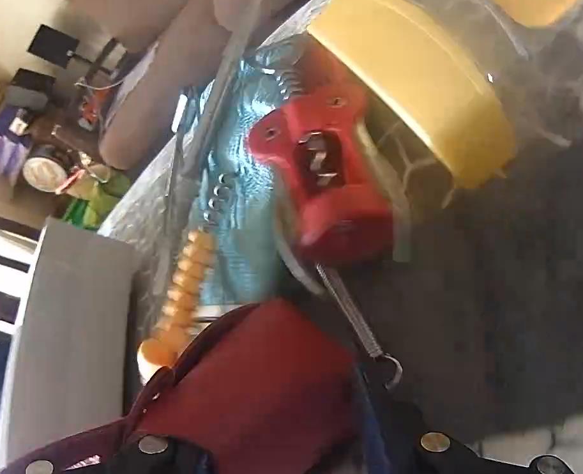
Checking: how far is the spot at pixel (258, 286) from the spot at pixel (82, 108), in cm? Just the number.
Answer:
128.2
Compute the depth of the spot at pixel (131, 451) in camera coordinates. Give it in cm. Just the number.
Answer:
7.3
how far is the spot at pixel (115, 157) from the spot at pixel (30, 403) in real life
Give it in cm. Just the number.
Answer:
101.9
Let me know the depth of the spot at pixel (82, 108). Give it in cm. Just the number.
Answer:
115.8
